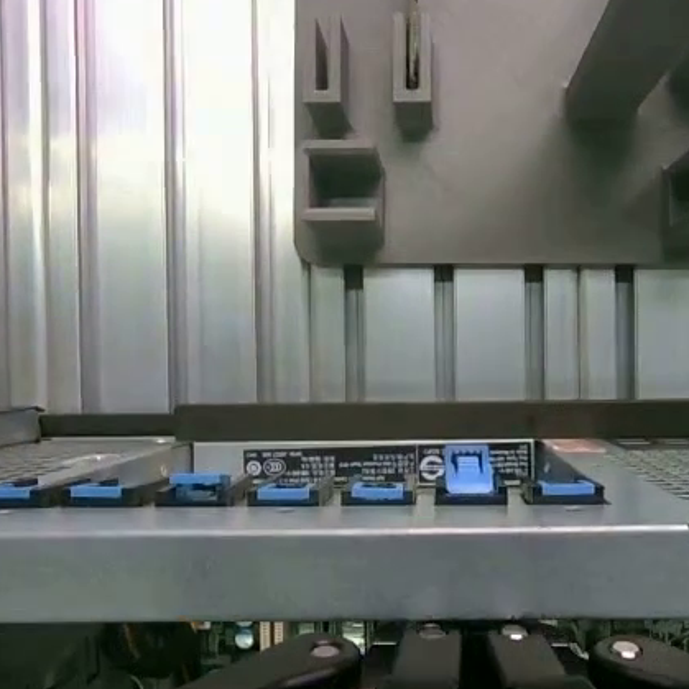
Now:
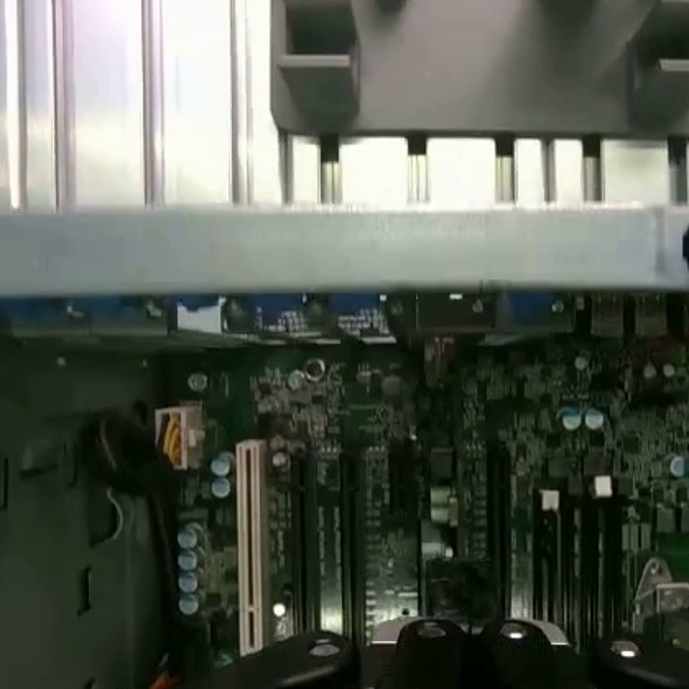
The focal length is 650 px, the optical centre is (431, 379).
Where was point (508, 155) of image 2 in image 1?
[538, 283]
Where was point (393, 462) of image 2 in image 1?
hidden
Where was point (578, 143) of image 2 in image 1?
[610, 273]
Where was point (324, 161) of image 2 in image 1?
[349, 290]
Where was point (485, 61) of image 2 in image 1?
[514, 191]
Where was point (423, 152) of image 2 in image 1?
[450, 281]
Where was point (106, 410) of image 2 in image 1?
hidden
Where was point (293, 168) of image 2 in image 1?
[317, 298]
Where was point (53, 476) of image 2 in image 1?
[75, 677]
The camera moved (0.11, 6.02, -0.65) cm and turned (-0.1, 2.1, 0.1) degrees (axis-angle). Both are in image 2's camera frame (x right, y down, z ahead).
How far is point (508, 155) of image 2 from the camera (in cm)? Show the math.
Match in image 1: (538, 283)
Lens distortion: small
With the camera's turn undone = (538, 283) rotated by (0.1, -2.1, -0.1) degrees = (514, 282)
Shift in y = 282 - 155 = 127 px
Pixels from centre = 282 - 379 = -97 px
Depth = (focal length * move down - pixels from centre * move ahead) / shift = (650 * 6.02 - (-97) * (-0.65)) / 127 = (3913 - 63.05) / 127 = 3849.95 / 127 = 30.3 cm
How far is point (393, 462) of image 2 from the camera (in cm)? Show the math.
Match in image 1: hidden, so can't triangulate
Estimated depth ~ 27.3 cm
